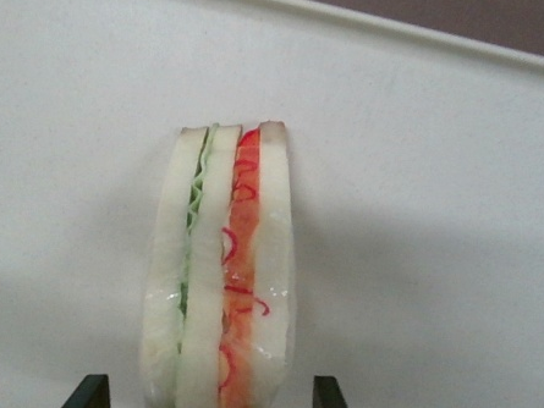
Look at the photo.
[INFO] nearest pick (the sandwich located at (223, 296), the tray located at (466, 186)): The sandwich
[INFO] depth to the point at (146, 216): 22 centimeters
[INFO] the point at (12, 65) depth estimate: 21 centimeters
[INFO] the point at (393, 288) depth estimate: 22 centimeters
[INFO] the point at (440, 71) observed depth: 21 centimeters
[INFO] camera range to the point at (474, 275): 22 centimeters
